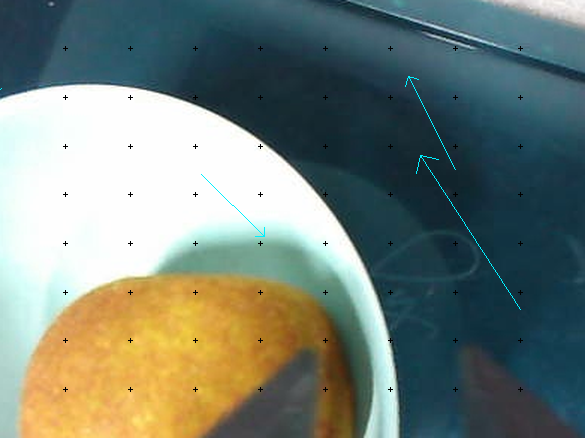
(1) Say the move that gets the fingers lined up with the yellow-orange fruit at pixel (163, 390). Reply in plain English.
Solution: 0.043 meters left and 0.007 meters down to line up with the yellow-orange fruit at pixel (163, 390).
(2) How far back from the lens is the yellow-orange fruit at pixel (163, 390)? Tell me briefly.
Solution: Maybe 0.129 meters.
